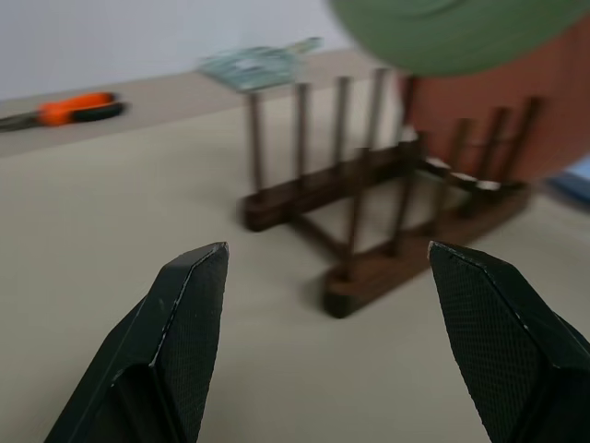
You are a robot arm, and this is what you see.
> Need depth of the surface at (329, 251) from the camera.
Options: 23.9 centimeters | 45.0 centimeters | 12.7 centimeters
23.9 centimeters
> More than 60 centimeters between the camera and the round salmon pink plastic plate seen at (515, 112)?
Options: No | Yes
No
> What's the camera depth reading for the surface at (328, 316)?
Options: 32.3 centimeters | 84.6 centimeters | 52.3 centimeters | 20.0 centimeters
20.0 centimeters
> Let me check the distance from the surface at (233, 55) to the round salmon pink plastic plate seen at (515, 112).
Options: 81.9 centimeters | 48.3 centimeters
48.3 centimeters
